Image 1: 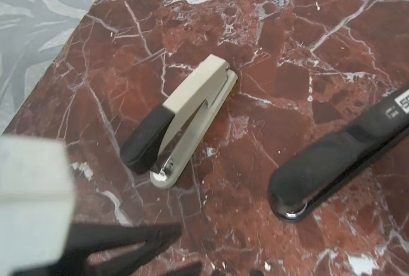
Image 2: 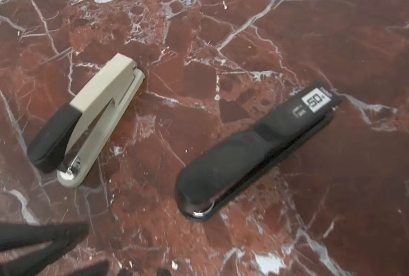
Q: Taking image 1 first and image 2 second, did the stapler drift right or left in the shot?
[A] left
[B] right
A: [A] left
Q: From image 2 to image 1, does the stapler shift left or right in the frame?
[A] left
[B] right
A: [B] right
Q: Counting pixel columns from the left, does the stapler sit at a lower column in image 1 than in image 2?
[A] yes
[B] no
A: [B] no
